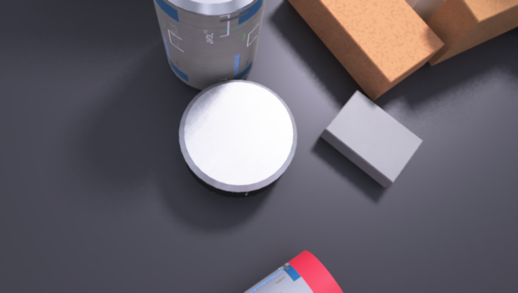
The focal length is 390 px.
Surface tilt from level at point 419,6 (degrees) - 90 deg
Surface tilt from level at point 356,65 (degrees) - 90 deg
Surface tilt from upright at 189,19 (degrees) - 0 deg
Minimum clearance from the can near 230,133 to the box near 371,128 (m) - 0.026 m
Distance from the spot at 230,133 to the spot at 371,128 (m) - 0.113 m
